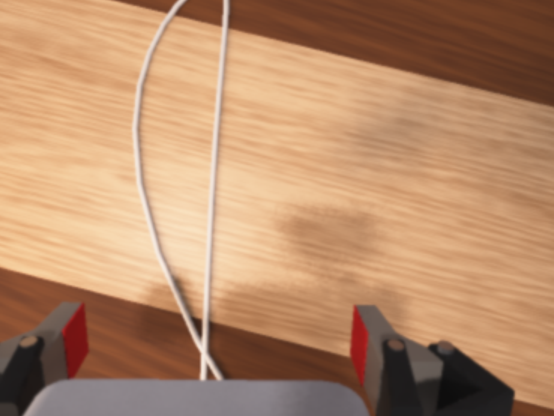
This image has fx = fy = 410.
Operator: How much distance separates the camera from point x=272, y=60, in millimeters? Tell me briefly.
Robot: Seen from the camera, point x=272, y=60 lies at a depth of 287 millimeters.
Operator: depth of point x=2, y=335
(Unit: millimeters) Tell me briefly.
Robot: Point x=2, y=335 appears at a camera distance of 259 millimeters.
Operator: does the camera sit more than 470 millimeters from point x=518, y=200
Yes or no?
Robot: No
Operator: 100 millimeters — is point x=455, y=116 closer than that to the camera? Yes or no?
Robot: No
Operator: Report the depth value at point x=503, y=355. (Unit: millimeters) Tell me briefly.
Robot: In camera coordinates, point x=503, y=355 has a depth of 285 millimeters.
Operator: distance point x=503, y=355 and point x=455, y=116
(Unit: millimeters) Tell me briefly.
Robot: From point x=503, y=355 to point x=455, y=116 it is 163 millimeters.
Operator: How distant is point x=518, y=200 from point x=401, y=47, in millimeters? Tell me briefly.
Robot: The distance from point x=401, y=47 to point x=518, y=200 is 135 millimeters.
